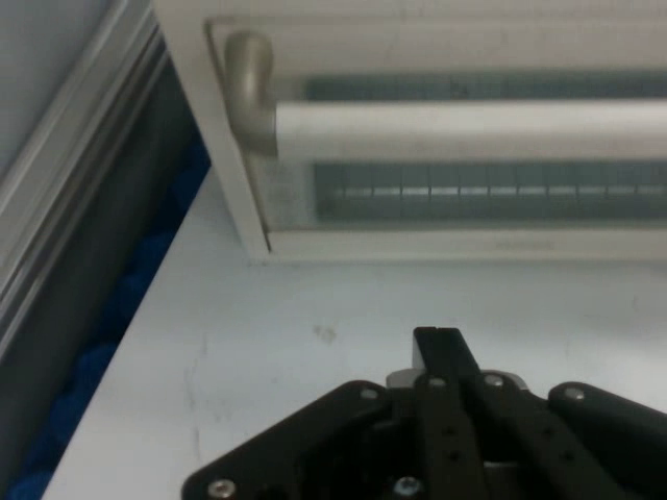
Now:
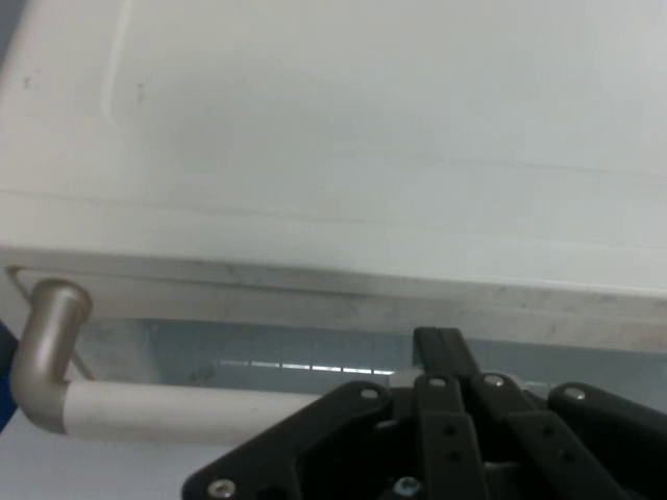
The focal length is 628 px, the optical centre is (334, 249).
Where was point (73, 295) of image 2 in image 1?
[260, 44]
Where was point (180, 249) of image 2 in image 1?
out of view
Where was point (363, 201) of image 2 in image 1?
out of view
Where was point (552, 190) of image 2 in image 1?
out of view
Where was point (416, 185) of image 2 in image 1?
out of view
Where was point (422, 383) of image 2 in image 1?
on the gripper
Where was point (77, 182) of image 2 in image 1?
out of view
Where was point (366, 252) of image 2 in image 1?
out of view
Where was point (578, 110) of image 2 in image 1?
out of view
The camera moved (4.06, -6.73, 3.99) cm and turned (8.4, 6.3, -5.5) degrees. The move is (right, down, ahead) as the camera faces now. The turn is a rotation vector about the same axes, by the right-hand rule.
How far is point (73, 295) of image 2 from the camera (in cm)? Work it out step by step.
In image 1: (260, 44)
Lens distortion: small
Corrected for the turn = (260, 44) rotated by (-8.4, -6.3, 5.5) degrees = (208, 130)
Parallax in y = 130 - 295 = -165 px
Pixels from centre = 130 - 249 = -119 px
Depth = (focal length × move down - pixels from centre × move ahead) / parallax = (628 × (-6.73) - (-119) × 3.99) / (-165) = (-4226.44 - (-474.81)) / (-165) = -3751.63 / (-165) = 22.7 cm
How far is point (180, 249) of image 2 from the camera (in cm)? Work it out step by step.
In image 1: out of view, so can't triangulate
Depth by eye ≈ 21.9 cm
